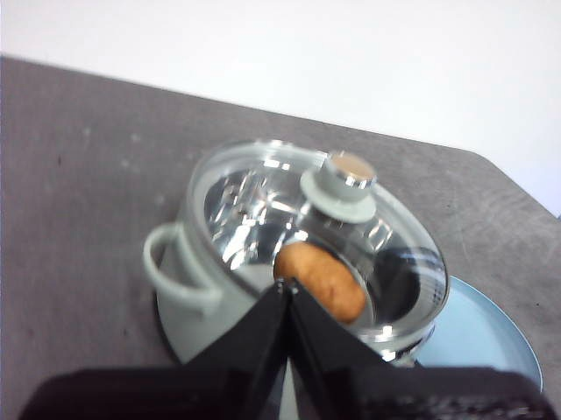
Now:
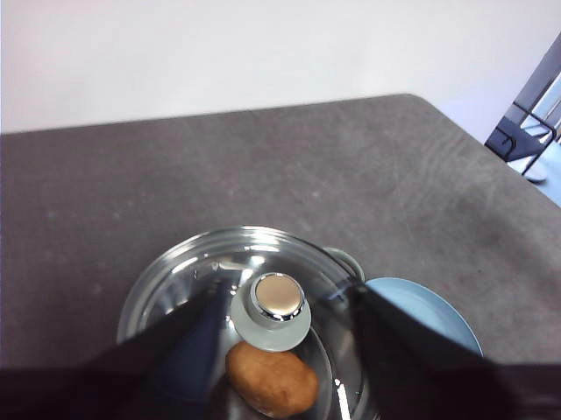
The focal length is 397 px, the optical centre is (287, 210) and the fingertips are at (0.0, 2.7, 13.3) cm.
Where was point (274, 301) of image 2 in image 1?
[347, 169]
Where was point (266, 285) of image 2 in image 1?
[342, 161]
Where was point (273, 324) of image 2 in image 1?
[342, 190]
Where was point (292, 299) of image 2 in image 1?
[362, 173]
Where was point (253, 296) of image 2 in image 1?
[330, 164]
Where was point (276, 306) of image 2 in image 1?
[349, 171]
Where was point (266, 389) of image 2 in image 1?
[314, 280]
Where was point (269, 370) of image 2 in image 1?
[320, 266]
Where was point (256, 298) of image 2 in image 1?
[333, 164]
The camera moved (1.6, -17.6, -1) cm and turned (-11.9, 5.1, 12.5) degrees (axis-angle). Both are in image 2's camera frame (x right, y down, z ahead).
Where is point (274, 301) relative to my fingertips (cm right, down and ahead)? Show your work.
Match in image 1: (347, 169)
Lens distortion: small
Without the rotation = (347, 169) rotated by (11.9, -5.1, -12.5) degrees = (293, 75)
Shift in y = 75 - 301 = -226 px
Pixels from centre = 75 - 210 = -135 px
Depth = (focal length * move down - pixels from centre * move ahead) / shift = (397 * (-17.6) - (-135) * (-1)) / (-226) = (-6987.2 - 135) / (-226) = -7122.2 / (-226) = 31.5 cm
Right of the camera = (x - centre x) * depth / focal length = (274 - 287) * 31.5 / 397 = -1.0 cm
Down from the camera = (y - centre y) * depth / focal length = (301 - 210) * 31.5 / 397 = 7.2 cm
From the fingertips = (right, down, depth) - fingertips = (-1.0, 7.2, 31.5) - (0.0, 2.7, 13.3) = (-1.0, 4.5, 18.2) cm
Between the fingers? no
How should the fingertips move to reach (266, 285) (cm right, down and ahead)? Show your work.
Match in image 1: (342, 161)
Lens distortion: small
Without the rotation = (342, 161) rotated by (11.9, -5.1, -12.5) degrees = (287, 68)
Shift in y = 68 - 285 = -217 px
Pixels from centre = 68 - 210 = -142 px
Depth = (focal length * move down - pixels from centre * move ahead) / shift = (397 * (-17.6) - (-142) * (-1)) / (-217) = (-6987.2 - 142) / (-217) = -7129.2 / (-217) = 32.9 cm
Right of the camera = (x - centre x) * depth / focal length = (266 - 287) * 32.9 / 397 = -1.7 cm
Down from the camera = (y - centre y) * depth / focal length = (285 - 210) * 32.9 / 397 = 6.2 cm
From the fingertips = (right, down, depth) - fingertips = (-1.7, 6.2, 32.9) - (0.0, 2.7, 13.3) = (-1.7, 3.5, 19.6) cm
Between the fingers? no
